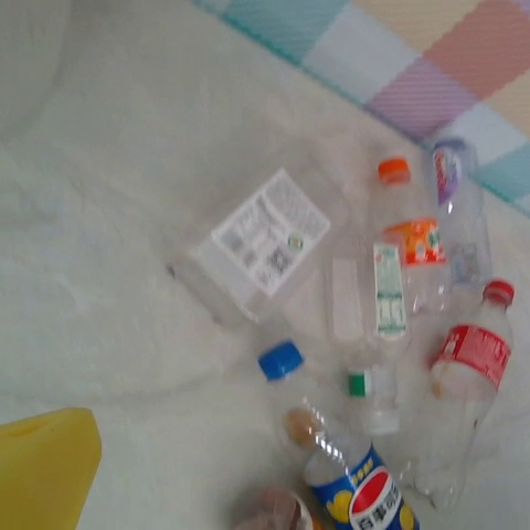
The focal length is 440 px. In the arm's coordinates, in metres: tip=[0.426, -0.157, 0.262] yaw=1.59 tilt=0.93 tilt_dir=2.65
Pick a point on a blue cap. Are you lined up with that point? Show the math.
Blue cap: pixel (282, 359)
Spot straight below the gripper: (113, 417)
Error right in the image ≈ 0.099 m
Error up in the image ≈ 0.038 m
Image right, in the arm's axes = (cos(yaw), sin(yaw)) = (cos(1.59), sin(1.59)) = (-0.019, 1.000)
Image up, in the arm's axes = (-sin(yaw), cos(yaw)) = (-1.000, -0.019)
Move = error right × image right + error up × image up = 0.099 × (-0.019, 1.000) + 0.038 × (-1.000, -0.019) = (-0.040, 0.098) m
Target = tip + move = (0.426, -0.157) + (-0.040, 0.098) = (0.386, -0.059) m
Distance to move = √((-0.040)² + 0.098²) = 0.106 m
Lined up (within 0.02 m)? 0.106 ≥ 0.02, so no
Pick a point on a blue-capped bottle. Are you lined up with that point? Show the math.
Blue-capped bottle: pixel (346, 474)
Spot straight below the gripper: (113, 417)
Error right in the image ≈ 0.144 m
Error up in the image ≈ -0.039 m
Image right, in the arm's axes = (cos(yaw), sin(yaw)) = (cos(1.59), sin(1.59)) = (-0.019, 1.000)
Image up, in the arm's axes = (-sin(yaw), cos(yaw)) = (-1.000, -0.019)
Move = error right × image right + error up × image up = 0.144 × (-0.019, 1.000) + (-0.039) × (-1.000, -0.019) = (0.036, 0.145) m
Target = tip + move = (0.426, -0.157) + (0.036, 0.145) = (0.462, -0.012) m
Distance to move = √(0.036² + 0.145²) = 0.149 m
Lined up (within 0.02 m)? 0.149 ≥ 0.02, so no
